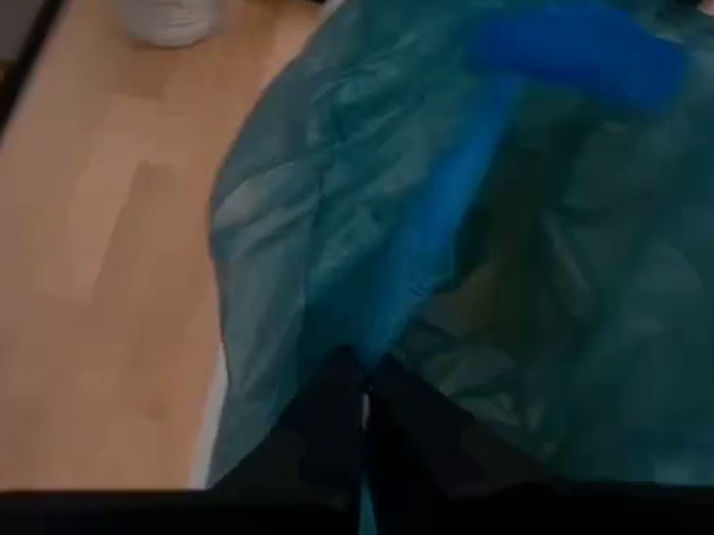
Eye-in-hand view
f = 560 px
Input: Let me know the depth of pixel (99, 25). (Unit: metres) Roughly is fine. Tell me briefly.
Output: In this image, the depth of pixel (99, 25) is roughly 0.54 m.
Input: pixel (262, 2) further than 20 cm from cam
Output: yes
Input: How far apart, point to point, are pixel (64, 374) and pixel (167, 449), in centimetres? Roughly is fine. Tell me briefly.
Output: The straight-line distance between pixel (64, 374) and pixel (167, 449) is 10 cm.
